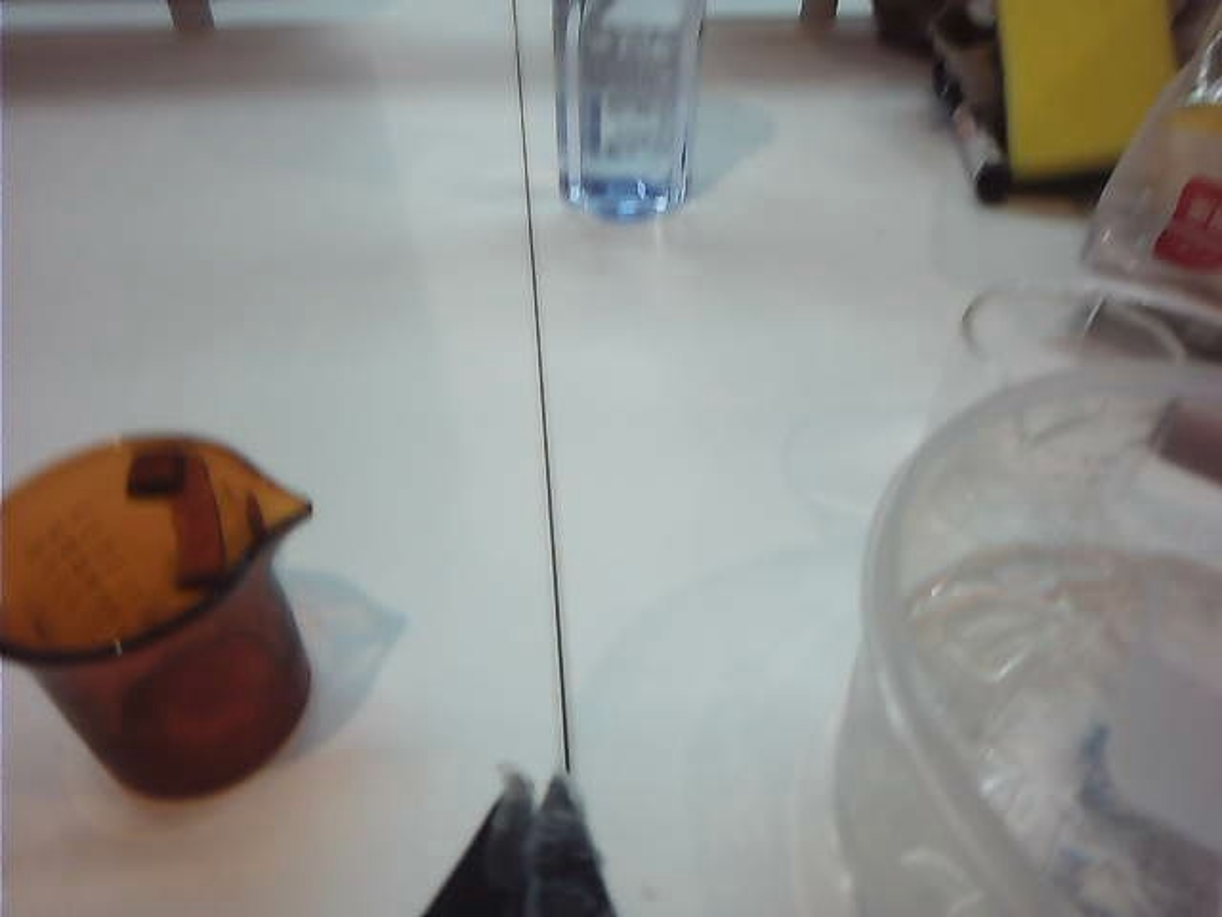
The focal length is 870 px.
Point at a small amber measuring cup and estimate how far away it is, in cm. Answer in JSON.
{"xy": [197, 619], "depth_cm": 16.3}
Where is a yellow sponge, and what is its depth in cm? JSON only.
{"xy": [1089, 65], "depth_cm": 39.2}
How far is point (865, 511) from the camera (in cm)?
26.9
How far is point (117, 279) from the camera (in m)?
0.350
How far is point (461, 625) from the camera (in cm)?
23.6
